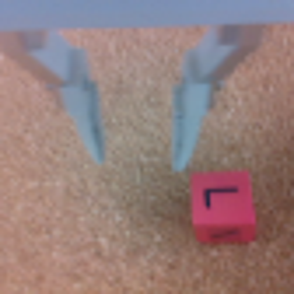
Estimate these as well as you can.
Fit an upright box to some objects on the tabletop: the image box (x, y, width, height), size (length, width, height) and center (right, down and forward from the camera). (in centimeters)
red cube: [192, 172, 64, 70], [3.4, 3.4, 3.8], [4.7, 3.9, 22.9] cm

